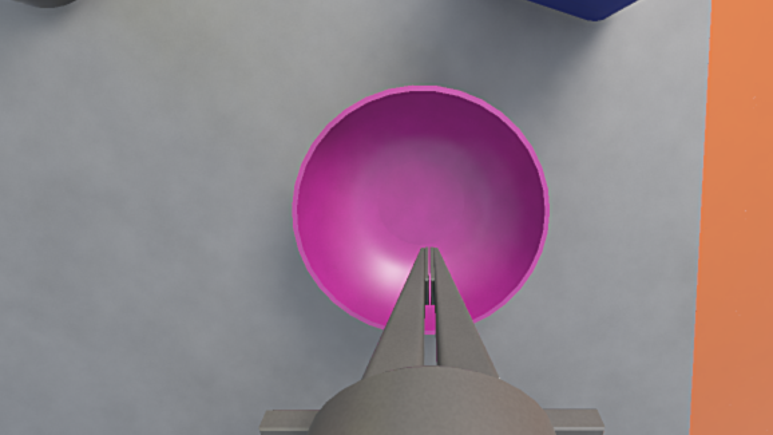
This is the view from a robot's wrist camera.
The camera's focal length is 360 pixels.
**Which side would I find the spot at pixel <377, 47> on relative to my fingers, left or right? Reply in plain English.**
Looks like left.

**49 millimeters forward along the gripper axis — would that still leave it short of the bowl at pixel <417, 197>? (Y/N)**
Y

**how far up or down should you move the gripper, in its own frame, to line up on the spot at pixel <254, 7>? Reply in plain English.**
Target offset 119 millimeters up.

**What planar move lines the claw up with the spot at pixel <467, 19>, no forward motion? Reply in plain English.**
The offset is 26 millimeters right and 112 millimeters up.

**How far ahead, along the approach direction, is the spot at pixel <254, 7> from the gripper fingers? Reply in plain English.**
Roughly 120 millimeters.

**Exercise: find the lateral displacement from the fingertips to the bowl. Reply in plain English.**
8 millimeters left or so.

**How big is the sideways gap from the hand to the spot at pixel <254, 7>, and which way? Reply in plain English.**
Just about 117 millimeters left.

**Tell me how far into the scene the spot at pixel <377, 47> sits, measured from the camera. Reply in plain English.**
That's 248 millimeters.

